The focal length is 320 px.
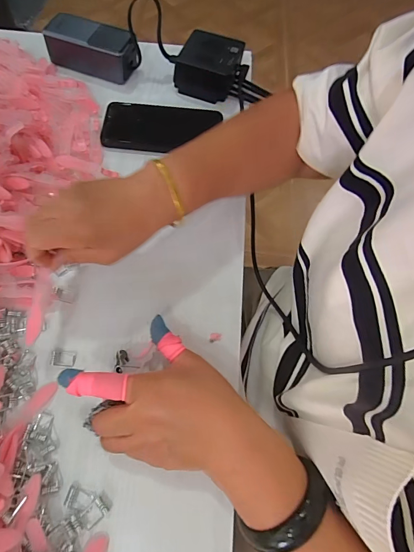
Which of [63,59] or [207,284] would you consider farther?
[63,59]

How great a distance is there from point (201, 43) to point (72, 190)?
33.1 cm

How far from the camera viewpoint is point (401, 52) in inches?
9.97

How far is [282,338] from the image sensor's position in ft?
1.183

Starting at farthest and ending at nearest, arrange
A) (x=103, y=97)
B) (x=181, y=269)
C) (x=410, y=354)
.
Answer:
(x=103, y=97) → (x=181, y=269) → (x=410, y=354)

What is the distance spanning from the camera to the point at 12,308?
301mm

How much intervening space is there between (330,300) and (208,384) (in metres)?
0.118

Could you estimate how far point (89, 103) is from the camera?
403mm

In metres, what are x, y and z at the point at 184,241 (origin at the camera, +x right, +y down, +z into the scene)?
(-0.032, -0.042, 0.364)

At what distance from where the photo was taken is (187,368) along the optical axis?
0.276 meters

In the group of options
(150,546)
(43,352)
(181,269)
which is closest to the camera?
(150,546)

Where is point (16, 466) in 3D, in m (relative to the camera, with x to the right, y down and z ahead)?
(-0.167, 0.161, 0.261)

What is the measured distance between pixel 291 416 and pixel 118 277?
208 mm

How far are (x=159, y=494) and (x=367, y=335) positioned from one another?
0.208m

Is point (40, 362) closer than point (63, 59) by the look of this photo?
Yes

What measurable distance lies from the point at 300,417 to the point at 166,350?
126 millimetres

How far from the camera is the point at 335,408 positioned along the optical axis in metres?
0.255

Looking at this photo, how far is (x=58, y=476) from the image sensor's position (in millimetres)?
272

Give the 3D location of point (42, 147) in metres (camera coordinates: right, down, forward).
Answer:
(-0.203, -0.158, 0.346)

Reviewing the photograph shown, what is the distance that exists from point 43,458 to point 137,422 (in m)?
0.103

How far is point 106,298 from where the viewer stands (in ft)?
1.082

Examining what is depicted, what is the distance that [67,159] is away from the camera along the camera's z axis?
35.4cm

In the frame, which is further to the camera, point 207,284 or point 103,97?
point 103,97
